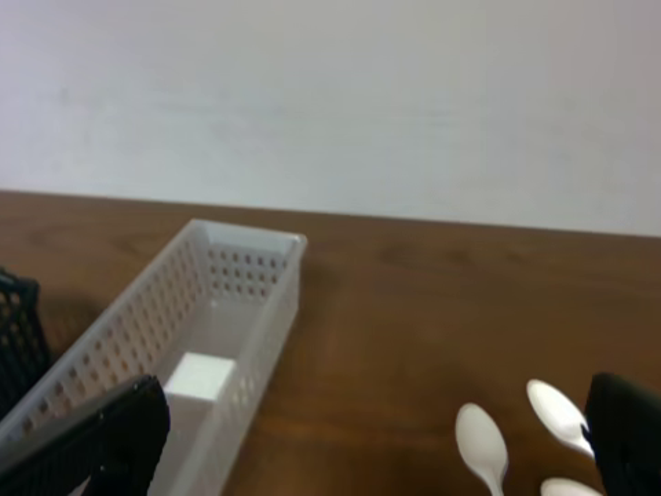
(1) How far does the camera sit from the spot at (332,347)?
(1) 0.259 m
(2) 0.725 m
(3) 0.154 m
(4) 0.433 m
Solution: (4) 0.433 m
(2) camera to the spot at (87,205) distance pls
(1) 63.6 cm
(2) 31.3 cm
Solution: (1) 63.6 cm
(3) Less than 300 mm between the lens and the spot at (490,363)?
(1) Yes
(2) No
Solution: (2) No
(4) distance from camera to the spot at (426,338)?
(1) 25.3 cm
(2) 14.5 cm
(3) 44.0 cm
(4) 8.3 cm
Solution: (3) 44.0 cm
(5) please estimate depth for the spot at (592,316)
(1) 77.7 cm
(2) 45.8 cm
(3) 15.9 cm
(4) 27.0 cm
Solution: (2) 45.8 cm
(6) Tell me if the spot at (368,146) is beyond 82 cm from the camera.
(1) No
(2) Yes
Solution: (1) No
